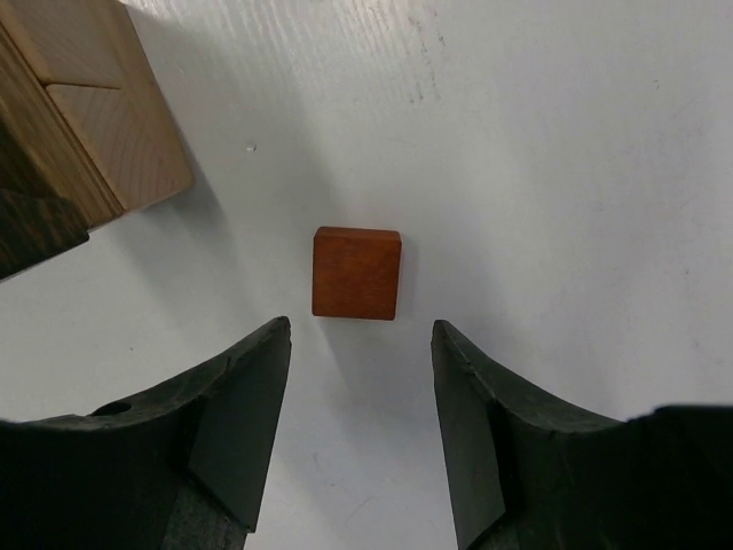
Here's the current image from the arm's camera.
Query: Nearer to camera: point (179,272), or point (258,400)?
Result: Looks like point (258,400).
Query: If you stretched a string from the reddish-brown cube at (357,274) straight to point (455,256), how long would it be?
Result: Around 0.038 m.
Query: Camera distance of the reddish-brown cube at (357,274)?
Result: About 0.155 m.
